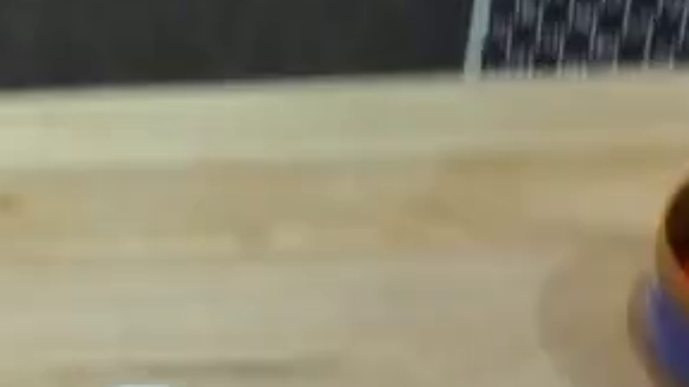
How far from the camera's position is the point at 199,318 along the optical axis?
556 millimetres

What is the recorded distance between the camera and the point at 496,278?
22.46 inches

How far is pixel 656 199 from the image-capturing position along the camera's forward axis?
2.018 feet

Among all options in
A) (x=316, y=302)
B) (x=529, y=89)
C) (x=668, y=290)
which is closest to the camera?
(x=668, y=290)

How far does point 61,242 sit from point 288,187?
0.17 m

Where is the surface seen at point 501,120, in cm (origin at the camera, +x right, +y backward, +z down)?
(12.1, -68.1, -5.5)

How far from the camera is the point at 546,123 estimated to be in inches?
26.63

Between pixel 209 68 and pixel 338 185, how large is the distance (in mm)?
1755

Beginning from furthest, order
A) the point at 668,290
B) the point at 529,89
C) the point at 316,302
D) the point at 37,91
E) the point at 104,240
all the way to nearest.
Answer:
the point at 37,91 > the point at 529,89 > the point at 104,240 > the point at 316,302 > the point at 668,290

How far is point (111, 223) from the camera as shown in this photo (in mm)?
619

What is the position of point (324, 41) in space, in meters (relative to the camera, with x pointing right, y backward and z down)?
(-0.055, -2.379, -0.403)

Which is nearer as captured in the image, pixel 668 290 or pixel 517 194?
pixel 668 290

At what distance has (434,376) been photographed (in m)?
0.52

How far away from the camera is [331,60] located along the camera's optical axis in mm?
2317

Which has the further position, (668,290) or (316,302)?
(316,302)

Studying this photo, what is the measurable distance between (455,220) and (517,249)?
0.158 feet

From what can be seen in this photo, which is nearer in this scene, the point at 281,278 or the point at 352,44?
the point at 281,278

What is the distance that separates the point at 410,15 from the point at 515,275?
6.417ft

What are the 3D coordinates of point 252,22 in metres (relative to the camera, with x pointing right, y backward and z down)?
(-0.255, -2.457, -0.469)

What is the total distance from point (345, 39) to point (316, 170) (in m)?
1.78

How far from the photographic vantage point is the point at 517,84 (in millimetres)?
710

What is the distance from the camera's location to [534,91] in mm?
702

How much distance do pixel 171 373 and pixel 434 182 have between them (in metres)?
0.23
